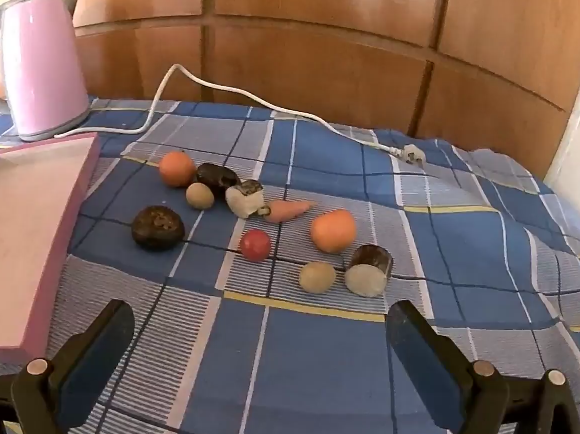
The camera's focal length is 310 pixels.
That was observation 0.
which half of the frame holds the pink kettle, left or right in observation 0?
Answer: Left
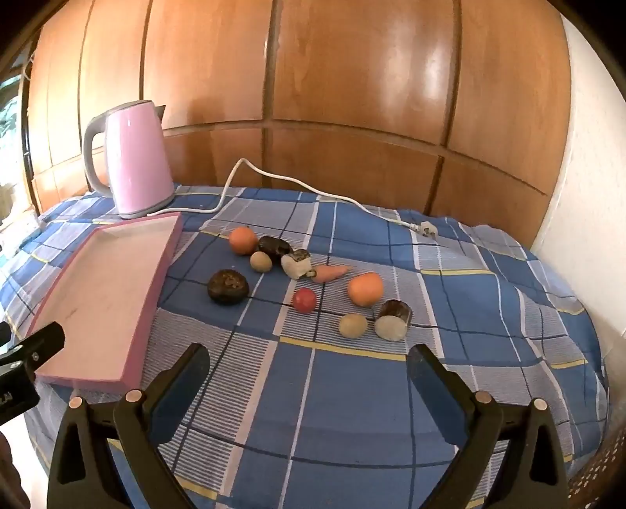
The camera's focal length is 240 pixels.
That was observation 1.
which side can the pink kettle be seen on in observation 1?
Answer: Left
